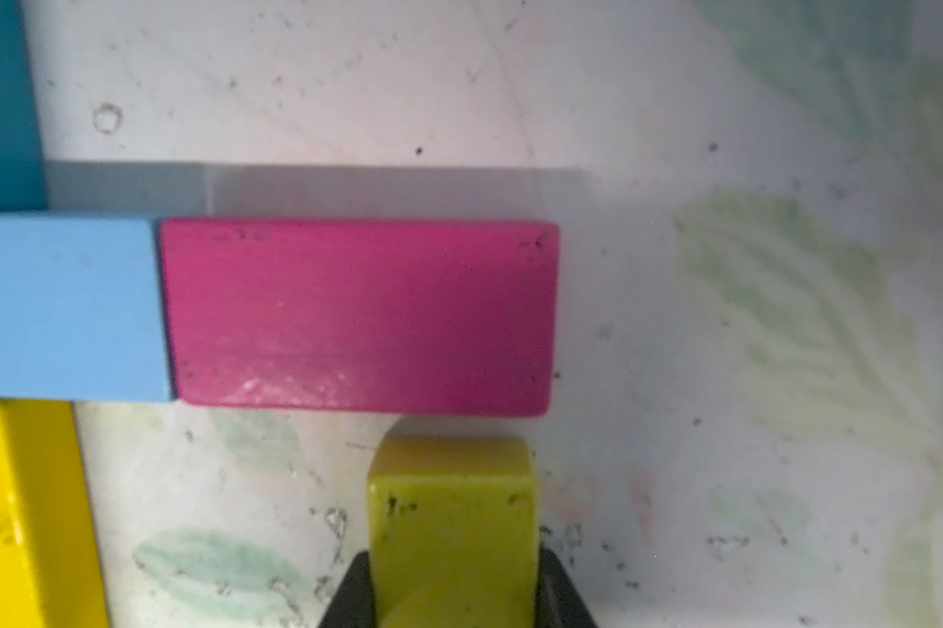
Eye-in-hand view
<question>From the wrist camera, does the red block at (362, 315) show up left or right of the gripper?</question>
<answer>Left.</answer>
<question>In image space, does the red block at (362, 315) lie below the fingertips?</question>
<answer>No.</answer>
